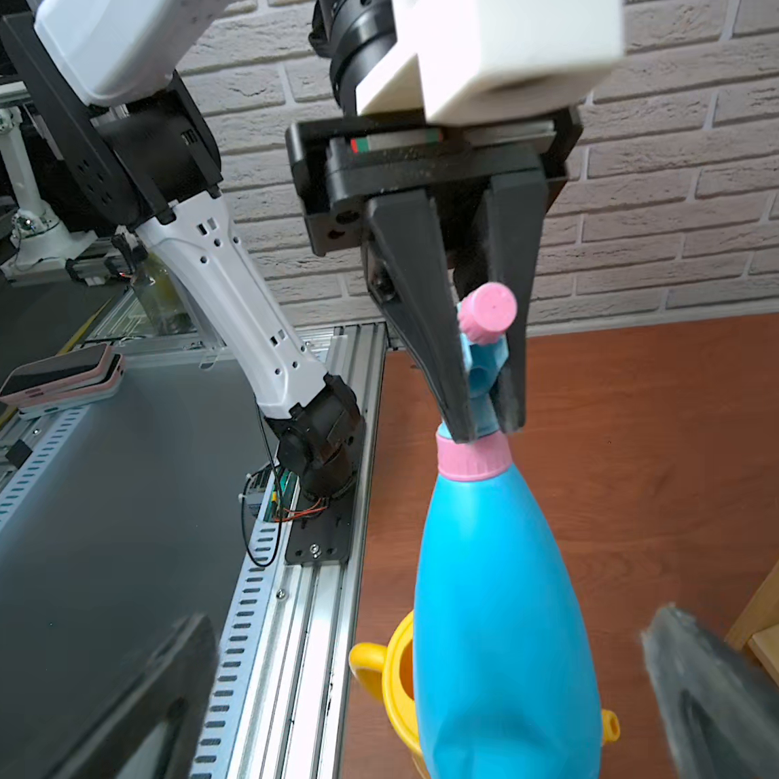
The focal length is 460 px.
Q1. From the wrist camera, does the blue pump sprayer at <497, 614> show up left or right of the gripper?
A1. right

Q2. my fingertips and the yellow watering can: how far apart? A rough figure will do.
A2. 11in

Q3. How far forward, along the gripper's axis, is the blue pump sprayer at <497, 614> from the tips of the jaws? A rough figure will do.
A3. 2in

